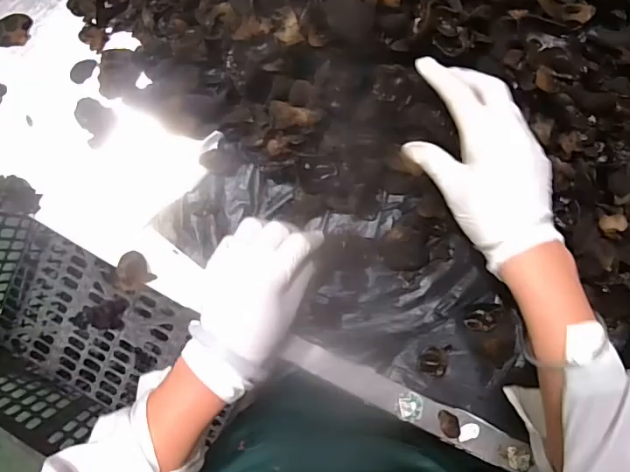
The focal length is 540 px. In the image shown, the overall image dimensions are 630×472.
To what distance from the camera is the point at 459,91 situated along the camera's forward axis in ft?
1.10

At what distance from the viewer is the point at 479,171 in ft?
1.06

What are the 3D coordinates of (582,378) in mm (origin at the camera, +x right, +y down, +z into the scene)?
(162, 84, 290)

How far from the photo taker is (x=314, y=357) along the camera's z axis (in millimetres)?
457

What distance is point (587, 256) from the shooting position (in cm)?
43.9

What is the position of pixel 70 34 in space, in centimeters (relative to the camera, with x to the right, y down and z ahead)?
(-24.3, -20.6, 47.1)

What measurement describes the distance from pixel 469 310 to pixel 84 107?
401mm

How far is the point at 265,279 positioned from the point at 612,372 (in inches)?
9.51

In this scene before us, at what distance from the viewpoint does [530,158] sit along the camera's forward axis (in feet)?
1.06

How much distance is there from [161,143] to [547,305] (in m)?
0.34

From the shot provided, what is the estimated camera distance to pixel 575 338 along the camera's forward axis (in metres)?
0.30

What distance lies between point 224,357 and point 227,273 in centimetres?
6.1

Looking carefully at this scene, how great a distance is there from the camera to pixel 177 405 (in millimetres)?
361

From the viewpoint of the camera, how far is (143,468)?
13.26 inches

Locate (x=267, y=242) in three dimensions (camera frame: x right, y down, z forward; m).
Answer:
(-0.034, 0.005, 0.384)

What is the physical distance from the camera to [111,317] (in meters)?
0.95

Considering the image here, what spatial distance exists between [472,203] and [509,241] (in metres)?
0.03
